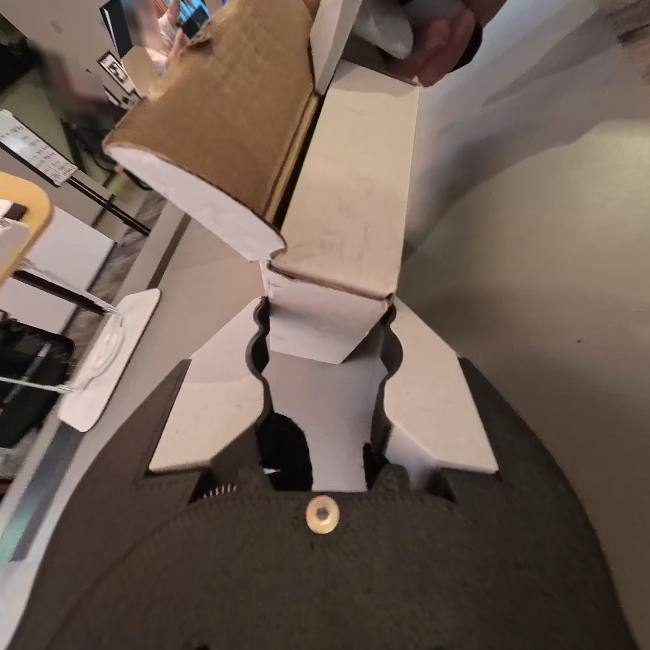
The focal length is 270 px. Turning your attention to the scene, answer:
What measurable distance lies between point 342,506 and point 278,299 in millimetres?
91

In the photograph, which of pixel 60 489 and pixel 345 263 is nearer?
pixel 345 263

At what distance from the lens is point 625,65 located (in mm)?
184

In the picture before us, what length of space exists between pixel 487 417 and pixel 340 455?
0.394 ft

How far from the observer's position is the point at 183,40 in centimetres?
231.0

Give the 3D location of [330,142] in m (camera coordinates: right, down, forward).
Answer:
(0.003, -0.087, 0.129)

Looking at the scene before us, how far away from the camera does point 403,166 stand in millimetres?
131

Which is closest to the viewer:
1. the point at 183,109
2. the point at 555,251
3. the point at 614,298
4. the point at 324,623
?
the point at 324,623

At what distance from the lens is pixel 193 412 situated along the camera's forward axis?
0.072 metres

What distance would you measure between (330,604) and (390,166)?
150mm

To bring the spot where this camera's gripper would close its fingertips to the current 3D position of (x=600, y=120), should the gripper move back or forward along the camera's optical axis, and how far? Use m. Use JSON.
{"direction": "forward", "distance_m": 0.025}

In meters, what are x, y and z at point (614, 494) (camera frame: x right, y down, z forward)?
(0.113, 0.066, 0.106)

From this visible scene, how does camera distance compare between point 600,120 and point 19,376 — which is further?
point 19,376

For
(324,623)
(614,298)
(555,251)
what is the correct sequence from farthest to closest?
1. (555,251)
2. (614,298)
3. (324,623)

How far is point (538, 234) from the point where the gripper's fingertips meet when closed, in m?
0.136

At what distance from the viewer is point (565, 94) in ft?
0.655

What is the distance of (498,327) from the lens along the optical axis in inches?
6.11

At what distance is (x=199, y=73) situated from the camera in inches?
3.71

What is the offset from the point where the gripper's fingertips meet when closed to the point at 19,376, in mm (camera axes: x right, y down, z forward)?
(-1759, 315, 1420)

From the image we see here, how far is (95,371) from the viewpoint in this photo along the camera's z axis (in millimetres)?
424

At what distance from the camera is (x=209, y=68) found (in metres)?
0.098

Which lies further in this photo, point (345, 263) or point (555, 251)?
point (555, 251)

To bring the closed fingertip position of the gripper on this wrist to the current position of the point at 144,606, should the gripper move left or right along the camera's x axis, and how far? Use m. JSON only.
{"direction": "left", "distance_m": 0.026}

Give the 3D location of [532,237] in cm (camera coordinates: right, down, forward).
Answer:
(12.7, -5.4, 16.7)

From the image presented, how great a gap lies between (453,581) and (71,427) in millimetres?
547

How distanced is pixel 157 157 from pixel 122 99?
171.08 inches
